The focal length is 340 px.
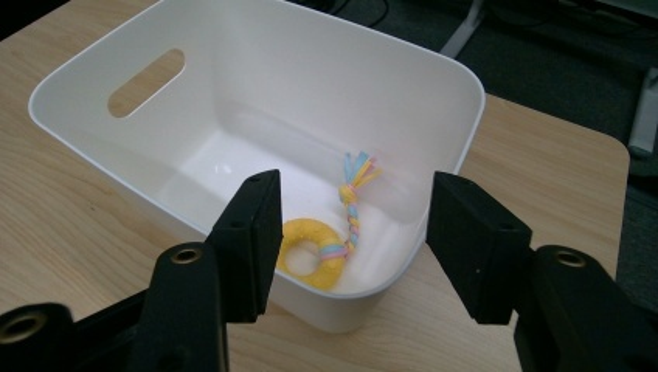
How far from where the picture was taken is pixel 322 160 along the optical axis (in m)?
0.36

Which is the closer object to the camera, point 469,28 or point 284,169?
point 284,169

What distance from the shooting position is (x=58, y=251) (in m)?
0.31

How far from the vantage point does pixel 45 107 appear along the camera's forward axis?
21.7 cm

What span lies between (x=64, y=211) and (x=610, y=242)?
0.53 meters

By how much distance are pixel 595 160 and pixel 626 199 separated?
0.94 metres

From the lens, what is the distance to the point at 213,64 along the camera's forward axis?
335mm

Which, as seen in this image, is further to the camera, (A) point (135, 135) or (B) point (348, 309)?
(A) point (135, 135)

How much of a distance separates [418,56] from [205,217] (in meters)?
0.24

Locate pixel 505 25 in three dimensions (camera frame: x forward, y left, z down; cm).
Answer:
(148.9, -78.5, -71.3)

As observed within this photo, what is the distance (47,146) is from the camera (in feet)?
1.24

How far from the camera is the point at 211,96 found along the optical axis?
14.09 inches

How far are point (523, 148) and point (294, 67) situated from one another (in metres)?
0.26

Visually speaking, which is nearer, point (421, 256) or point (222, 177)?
point (421, 256)

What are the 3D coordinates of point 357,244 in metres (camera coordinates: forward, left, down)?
(0.314, -0.027, 0.054)

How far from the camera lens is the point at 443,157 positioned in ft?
0.89

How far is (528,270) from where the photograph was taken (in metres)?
0.07

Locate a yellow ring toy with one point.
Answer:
(312,254)
